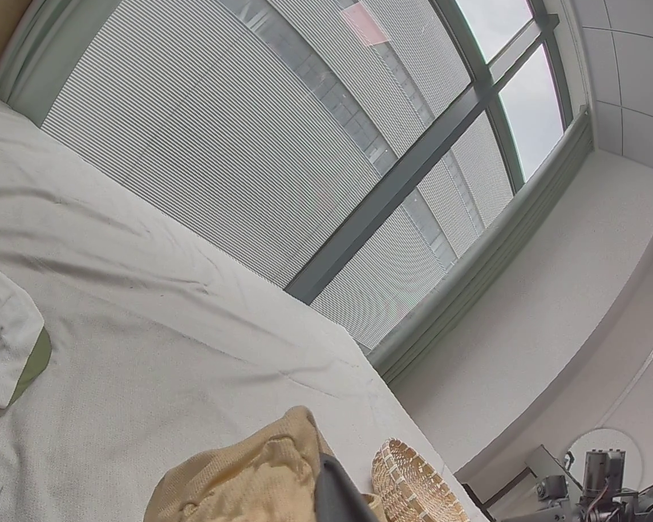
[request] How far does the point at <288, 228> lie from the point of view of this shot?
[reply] 141.0 centimetres
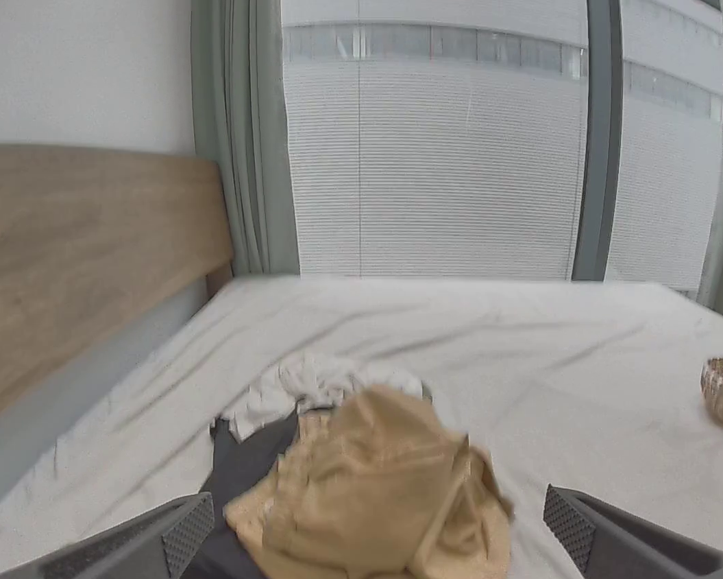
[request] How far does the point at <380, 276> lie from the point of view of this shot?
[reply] 155.7 centimetres
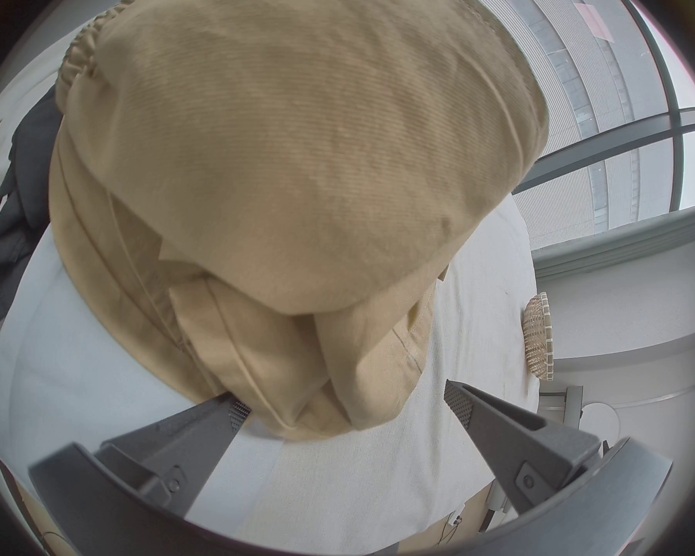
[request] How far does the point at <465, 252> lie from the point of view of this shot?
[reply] 28.9 centimetres
